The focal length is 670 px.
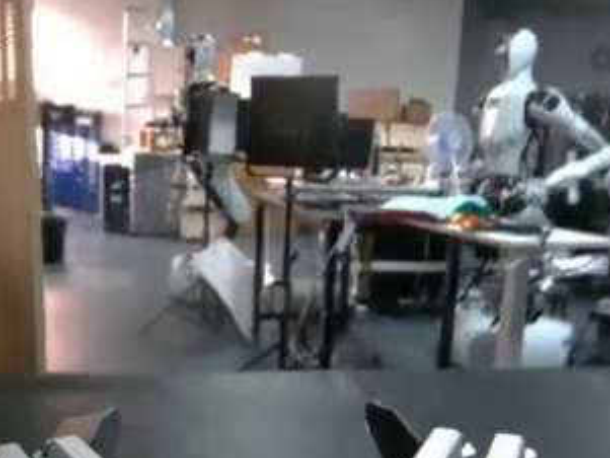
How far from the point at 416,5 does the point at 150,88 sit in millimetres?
2934

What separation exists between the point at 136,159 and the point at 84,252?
1.380 meters

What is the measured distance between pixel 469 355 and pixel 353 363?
1.743ft

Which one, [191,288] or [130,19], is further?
[130,19]

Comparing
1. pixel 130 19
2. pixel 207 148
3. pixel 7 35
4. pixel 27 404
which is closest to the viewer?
pixel 27 404

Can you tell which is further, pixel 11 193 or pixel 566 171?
pixel 566 171

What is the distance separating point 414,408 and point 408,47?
714.0cm

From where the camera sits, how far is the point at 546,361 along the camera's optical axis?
2825 millimetres

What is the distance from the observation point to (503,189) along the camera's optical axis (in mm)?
2975

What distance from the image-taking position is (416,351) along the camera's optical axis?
345.3cm

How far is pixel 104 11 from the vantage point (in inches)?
259.83

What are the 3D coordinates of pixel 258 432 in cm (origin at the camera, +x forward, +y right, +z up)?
(54.9, -4.0, -17.0)

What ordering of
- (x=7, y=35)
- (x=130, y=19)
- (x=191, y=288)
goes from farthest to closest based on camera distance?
(x=130, y=19) > (x=191, y=288) > (x=7, y=35)

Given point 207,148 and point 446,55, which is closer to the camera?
point 207,148

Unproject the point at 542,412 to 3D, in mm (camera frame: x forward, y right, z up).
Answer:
(643, 218, -171)

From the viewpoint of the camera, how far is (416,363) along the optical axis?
327.4 cm

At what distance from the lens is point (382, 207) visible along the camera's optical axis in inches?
88.15

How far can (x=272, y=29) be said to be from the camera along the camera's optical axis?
7063 millimetres

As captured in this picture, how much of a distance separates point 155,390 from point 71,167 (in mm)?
6596

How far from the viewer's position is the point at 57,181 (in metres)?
6.768

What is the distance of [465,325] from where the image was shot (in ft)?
10.102

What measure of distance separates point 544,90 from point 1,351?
2520mm

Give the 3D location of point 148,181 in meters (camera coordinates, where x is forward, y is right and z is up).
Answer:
(6.446, -1.543, 0.466)
